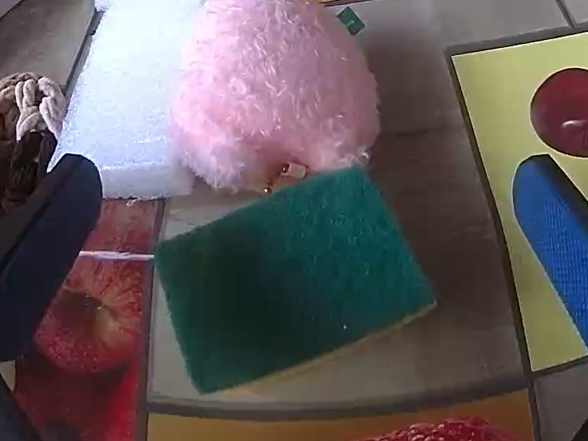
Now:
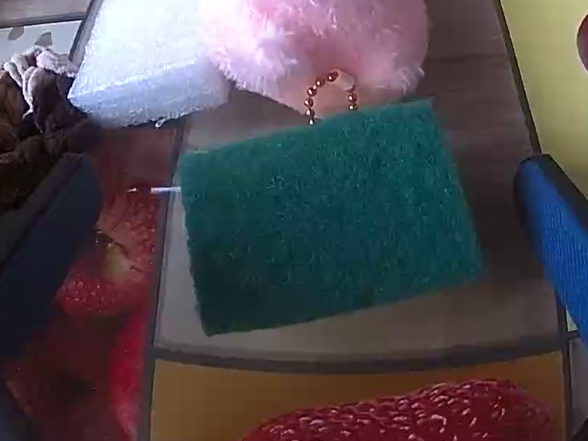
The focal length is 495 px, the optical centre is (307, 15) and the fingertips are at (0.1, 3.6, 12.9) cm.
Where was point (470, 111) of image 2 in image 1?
[428, 178]
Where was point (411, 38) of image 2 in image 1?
[356, 125]
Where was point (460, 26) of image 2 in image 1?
[420, 102]
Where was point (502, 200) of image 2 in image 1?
[461, 257]
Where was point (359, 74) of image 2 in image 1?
[309, 164]
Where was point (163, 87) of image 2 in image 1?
[142, 167]
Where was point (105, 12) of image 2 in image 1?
[82, 90]
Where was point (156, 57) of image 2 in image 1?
[132, 142]
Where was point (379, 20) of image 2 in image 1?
[322, 111]
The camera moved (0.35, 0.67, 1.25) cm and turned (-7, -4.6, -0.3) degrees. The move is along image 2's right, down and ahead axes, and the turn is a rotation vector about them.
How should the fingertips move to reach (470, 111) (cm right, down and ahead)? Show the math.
Match in image 1: (428, 178)
Lens distortion: too large to triangulate
Depth ≈ 13.5 cm
Right of the camera ≈ 4.7 cm
Down from the camera ≈ 2.8 cm
From the fingertips = (right, down, depth) − fingertips = (4.7, 2.8, 13.5) − (0.1, 3.6, 12.9) = (4.6, -0.8, 0.6) cm
Is that point where the fingertips would close? maybe
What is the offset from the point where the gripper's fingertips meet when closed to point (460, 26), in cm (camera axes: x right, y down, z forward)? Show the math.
Match in image 1: (420, 102)
Lens distortion: too large to triangulate
Depth ≈ 15.6 cm
Right of the camera ≈ 5.0 cm
Down from the camera ≈ 0.4 cm
From the fingertips = (right, down, depth) − fingertips = (5.0, 0.4, 15.6) − (0.1, 3.6, 12.9) = (4.9, -3.2, 2.7) cm
Is that point where the fingertips would close? no
